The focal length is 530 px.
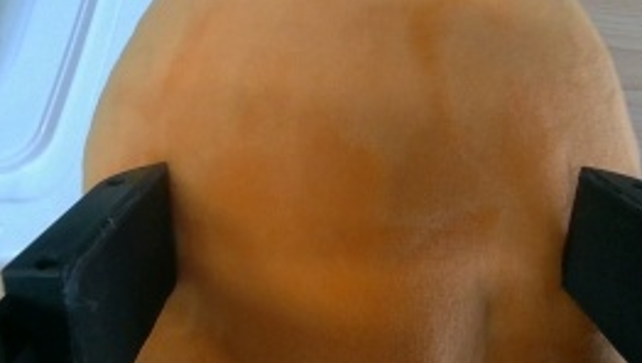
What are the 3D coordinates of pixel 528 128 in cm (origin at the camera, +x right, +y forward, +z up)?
(3.9, 10.0, 1.0)

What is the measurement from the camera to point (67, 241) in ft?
0.233

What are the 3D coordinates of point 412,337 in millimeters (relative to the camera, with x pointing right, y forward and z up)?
(16, 91, -26)

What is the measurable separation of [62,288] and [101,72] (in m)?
0.180

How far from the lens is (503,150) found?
0.098 metres

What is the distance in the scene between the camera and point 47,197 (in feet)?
0.681

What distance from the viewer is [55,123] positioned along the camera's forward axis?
0.221 m

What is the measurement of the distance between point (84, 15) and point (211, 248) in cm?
19.0

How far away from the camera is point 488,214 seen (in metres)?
0.096

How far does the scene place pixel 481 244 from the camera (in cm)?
9.5

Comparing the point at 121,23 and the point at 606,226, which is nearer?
the point at 606,226

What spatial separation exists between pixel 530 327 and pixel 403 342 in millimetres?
24

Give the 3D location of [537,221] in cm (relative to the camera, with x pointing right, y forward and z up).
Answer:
(4.0, 9.8, -0.7)

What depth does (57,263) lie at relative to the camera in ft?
0.217

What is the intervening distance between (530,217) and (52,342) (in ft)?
0.260

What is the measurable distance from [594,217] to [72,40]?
226 millimetres

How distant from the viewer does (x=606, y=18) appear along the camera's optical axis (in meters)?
0.196

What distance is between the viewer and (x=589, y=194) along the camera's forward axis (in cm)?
9.2

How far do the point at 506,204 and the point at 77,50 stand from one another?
0.679ft

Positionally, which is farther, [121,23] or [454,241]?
[121,23]
